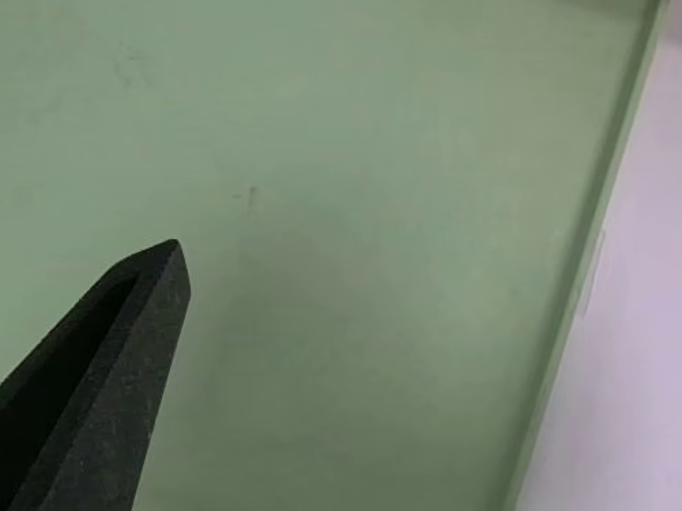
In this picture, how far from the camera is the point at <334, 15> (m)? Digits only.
0.325

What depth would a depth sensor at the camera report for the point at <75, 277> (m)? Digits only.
0.287

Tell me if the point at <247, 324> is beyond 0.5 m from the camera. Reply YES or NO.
NO.

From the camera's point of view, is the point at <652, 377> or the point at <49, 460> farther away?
point at <652, 377>

